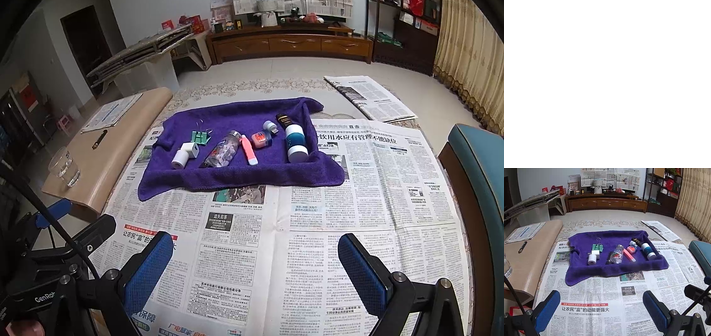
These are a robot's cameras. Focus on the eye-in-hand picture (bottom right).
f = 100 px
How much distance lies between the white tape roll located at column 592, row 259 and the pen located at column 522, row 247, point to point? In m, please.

~0.35 m.

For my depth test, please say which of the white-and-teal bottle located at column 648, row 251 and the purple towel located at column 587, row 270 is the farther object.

The white-and-teal bottle.

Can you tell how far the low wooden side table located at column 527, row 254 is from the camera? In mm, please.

~315 mm.

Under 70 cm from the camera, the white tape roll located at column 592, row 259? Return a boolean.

True

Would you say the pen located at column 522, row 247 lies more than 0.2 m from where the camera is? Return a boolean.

True

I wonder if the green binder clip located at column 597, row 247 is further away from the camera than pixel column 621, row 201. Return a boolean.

False

